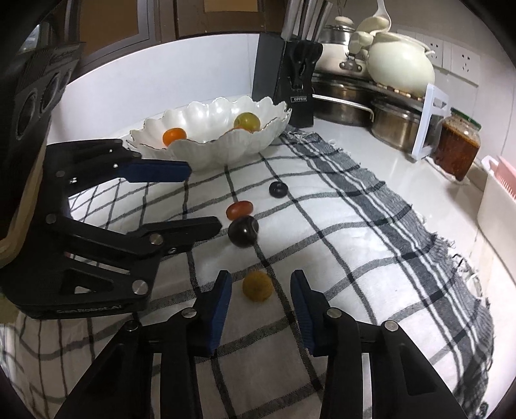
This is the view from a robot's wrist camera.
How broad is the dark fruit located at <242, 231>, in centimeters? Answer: ~2.7 centimeters
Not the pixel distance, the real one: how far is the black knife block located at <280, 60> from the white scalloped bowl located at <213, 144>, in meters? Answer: ~0.240 meters
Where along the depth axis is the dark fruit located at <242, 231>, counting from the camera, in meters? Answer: ~0.168 meters
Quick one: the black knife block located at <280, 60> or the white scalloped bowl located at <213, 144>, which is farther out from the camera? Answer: the black knife block
